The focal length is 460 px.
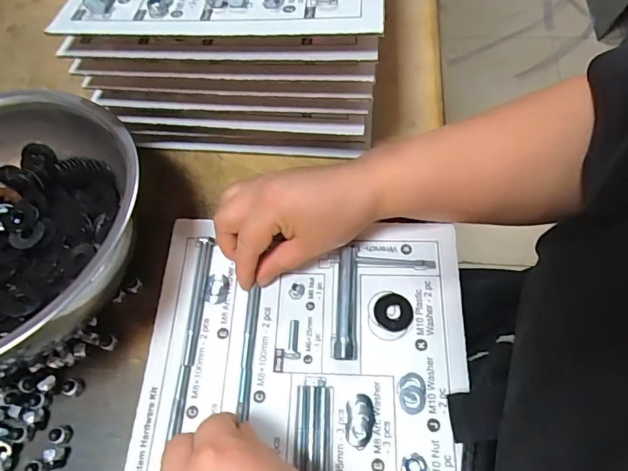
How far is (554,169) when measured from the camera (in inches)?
12.76

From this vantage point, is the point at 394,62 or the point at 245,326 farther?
the point at 394,62

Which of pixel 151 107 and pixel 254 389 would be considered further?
pixel 151 107

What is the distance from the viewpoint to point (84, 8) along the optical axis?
0.337 meters

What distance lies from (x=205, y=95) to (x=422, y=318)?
25.1 cm

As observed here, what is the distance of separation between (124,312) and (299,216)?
167mm

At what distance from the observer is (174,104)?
1.270ft

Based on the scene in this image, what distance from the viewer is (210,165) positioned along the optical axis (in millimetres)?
436

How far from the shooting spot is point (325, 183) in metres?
0.330

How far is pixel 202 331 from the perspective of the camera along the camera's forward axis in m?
0.359

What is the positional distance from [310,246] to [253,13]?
6.83 inches

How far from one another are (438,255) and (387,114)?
16.3cm

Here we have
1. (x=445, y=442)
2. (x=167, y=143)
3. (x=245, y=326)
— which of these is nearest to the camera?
(x=445, y=442)

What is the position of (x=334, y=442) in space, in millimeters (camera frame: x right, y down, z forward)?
(14, 145, 319)

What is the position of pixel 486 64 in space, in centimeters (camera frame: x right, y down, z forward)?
(55.2, -54.7, 145.4)

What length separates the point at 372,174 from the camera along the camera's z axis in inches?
13.11

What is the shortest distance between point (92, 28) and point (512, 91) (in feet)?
4.523

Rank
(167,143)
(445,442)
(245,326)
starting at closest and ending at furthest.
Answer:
(445,442), (245,326), (167,143)

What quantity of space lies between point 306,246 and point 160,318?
13.4cm

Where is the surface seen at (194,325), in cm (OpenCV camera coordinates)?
(-9.5, 7.1, 36.1)

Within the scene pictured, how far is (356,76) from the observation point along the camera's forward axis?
0.338 metres

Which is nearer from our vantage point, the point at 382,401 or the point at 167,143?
the point at 382,401

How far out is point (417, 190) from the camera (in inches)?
13.14
